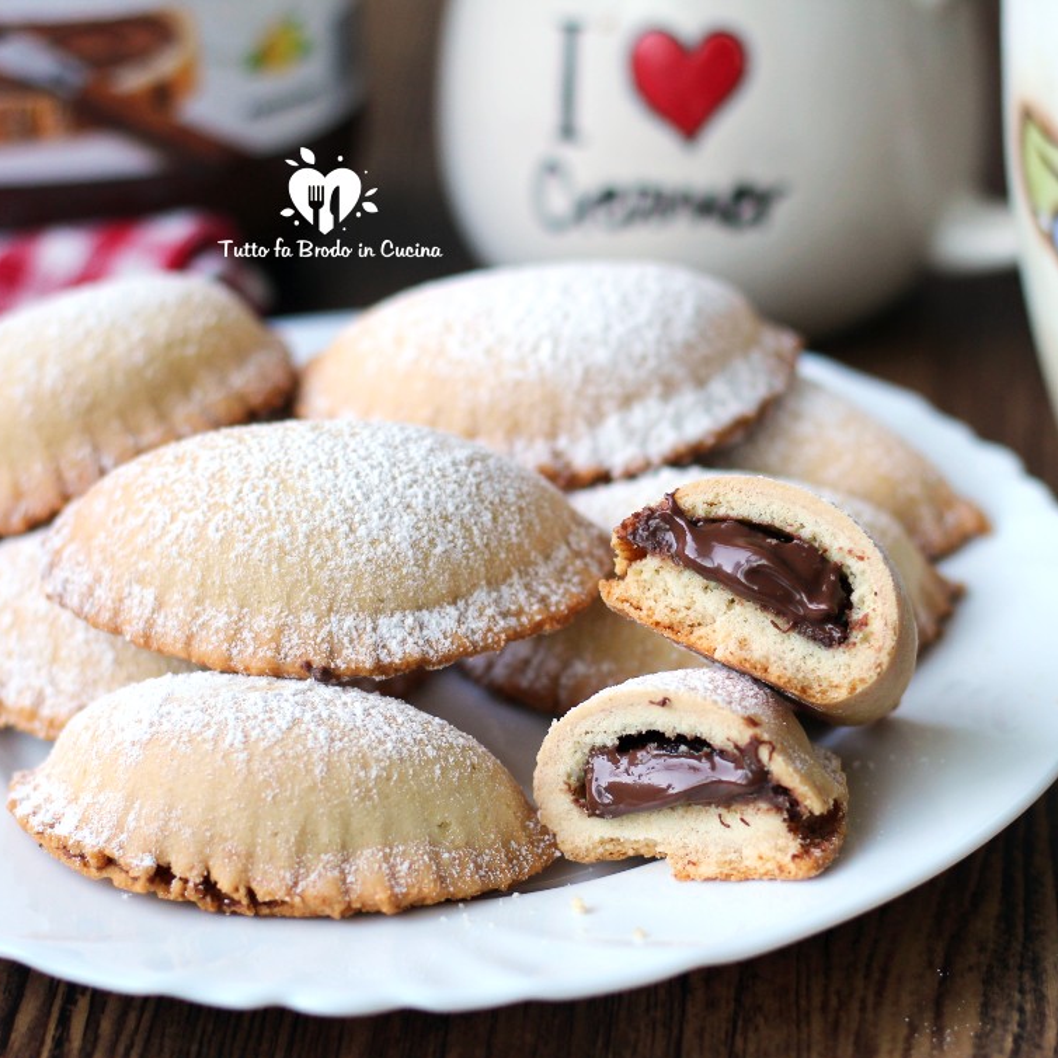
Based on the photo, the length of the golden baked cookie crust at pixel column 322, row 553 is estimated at 93 mm.
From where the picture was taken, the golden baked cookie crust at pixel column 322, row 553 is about 402 mm away.
